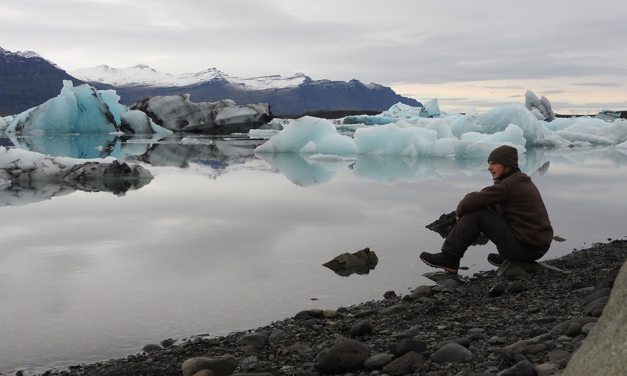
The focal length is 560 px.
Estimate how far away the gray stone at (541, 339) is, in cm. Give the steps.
Opposite edges: (527, 343), (551, 335)
Real size ~ 11.3 cm
Size in pixels = sqrt((551 - 527)**2 + (343 - 335)**2) = 25 px
Distance from the camera = focal length * real size / size in pixels = 560 * 11.3 / 25 = 253.1 cm
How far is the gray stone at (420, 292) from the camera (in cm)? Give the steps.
Opposite edges: (411, 293), (432, 290)
Real size ~ 14.6 cm
Size in pixels = sqrt((432 - 411)**2 + (293 - 290)**2) = 21 px
Distance from the camera = focal length * real size / size in pixels = 560 * 14.6 / 21 = 389.3 cm
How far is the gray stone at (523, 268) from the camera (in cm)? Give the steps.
Opposite edges: (497, 270), (543, 270)
Real size ~ 34.1 cm
Size in pixels = 543 - 497 = 46 px
Distance from the camera = focal length * real size / size in pixels = 560 * 34.1 / 46 = 415.1 cm
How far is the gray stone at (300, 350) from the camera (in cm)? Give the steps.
Opposite edges: (285, 349), (312, 349)
Real size ~ 14.1 cm
Size in pixels = 312 - 285 = 27 px
Distance from the camera = focal length * real size / size in pixels = 560 * 14.1 / 27 = 292.4 cm
